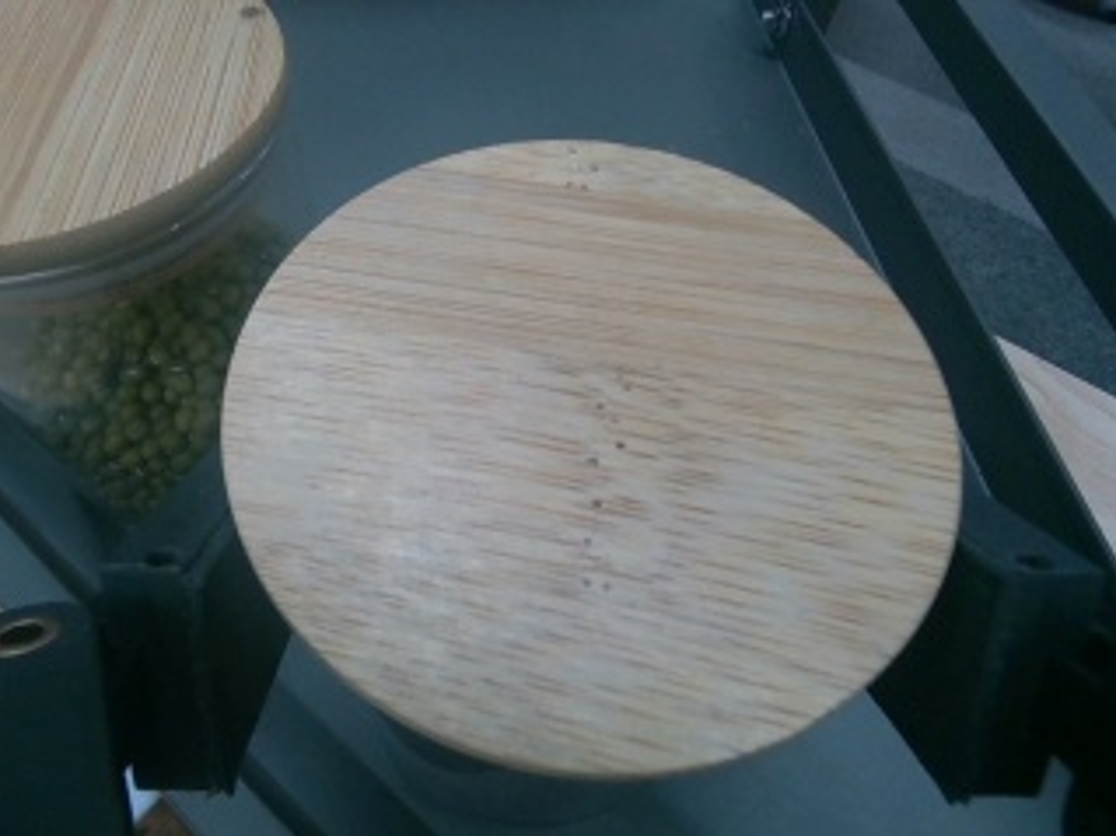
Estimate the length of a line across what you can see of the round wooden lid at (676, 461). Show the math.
Physical size ≈ 5.6 cm
Edges: (225, 461), (956, 461)
Size in pixels = 956 - 225 = 731 px
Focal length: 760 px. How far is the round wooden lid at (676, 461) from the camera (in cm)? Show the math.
Distance from the camera = focal length * physical size / size in pixels = 760 * 5.6 / 731 = 5.8 cm
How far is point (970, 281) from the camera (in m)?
1.17
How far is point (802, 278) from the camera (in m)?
0.06
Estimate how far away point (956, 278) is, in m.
0.17
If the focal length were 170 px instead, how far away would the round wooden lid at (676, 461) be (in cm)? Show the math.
Distance from the camera = focal length * physical size / size in pixels = 170 * 5.6 / 731 = 1.3 cm
